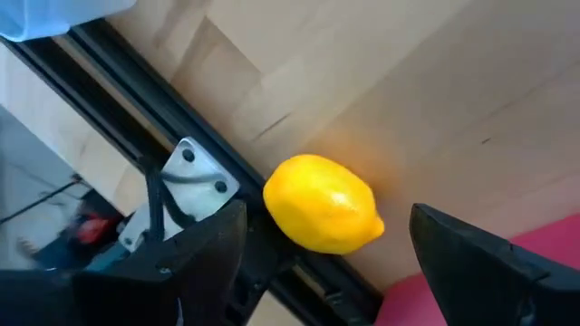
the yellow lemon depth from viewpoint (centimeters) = 15.4
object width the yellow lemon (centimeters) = 6.3
